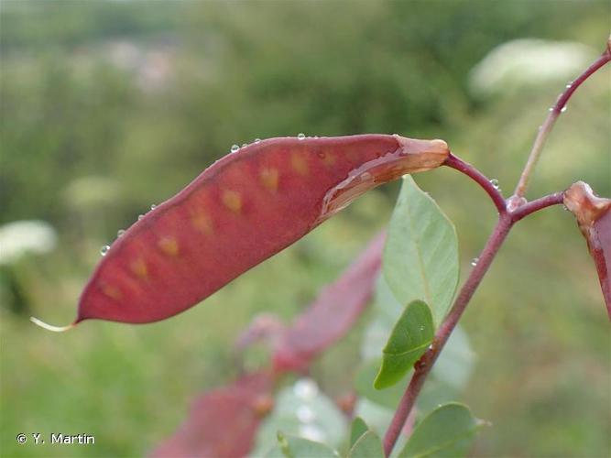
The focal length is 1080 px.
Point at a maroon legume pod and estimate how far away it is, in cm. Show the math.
Location: (241, 220)
Edges: (79, 305), (441, 140)
Size in pixels = sqrt((441 - 79)^2 + (305 - 140)^2) = 398 px
True size: about 3.4 cm
Distance = focal length * true size / size in pixels = 1080 * 3.4 / 398 = 9.2 cm
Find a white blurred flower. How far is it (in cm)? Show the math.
Location: (529, 64)
Edges: (470, 76), (594, 51)
Size in pixels = sqrt((594 - 470)^2 + (76 - 51)^2) = 126 px
True size: about 8.4 cm
Distance = focal length * true size / size in pixels = 1080 * 8.4 / 126 = 72.0 cm
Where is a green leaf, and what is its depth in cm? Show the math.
Location: (421, 252)
Edges: (407, 175), (436, 325)
Size in pixels = sqrt((436 - 407)^2 + (325 - 175)^2) = 153 px
True size: about 1.5 cm
Distance = focal length * true size / size in pixels = 1080 * 1.5 / 153 = 10.6 cm
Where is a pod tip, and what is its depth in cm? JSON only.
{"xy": [50, 326], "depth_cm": 10.3}
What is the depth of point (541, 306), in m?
0.48
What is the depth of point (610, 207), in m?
0.09
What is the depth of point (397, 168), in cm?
9.0
